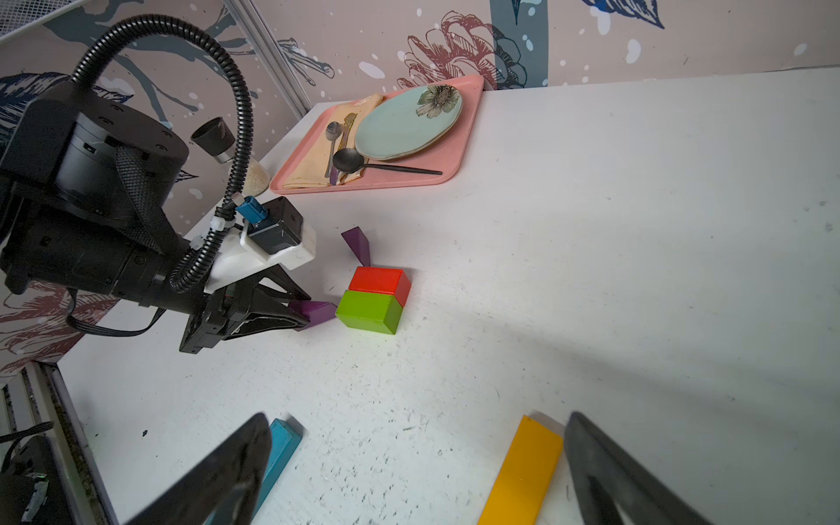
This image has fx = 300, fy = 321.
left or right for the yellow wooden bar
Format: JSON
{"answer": "right"}
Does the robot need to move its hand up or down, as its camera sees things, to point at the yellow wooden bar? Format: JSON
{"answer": "down"}
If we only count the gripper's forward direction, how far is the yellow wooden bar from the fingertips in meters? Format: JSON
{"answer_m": 0.055}
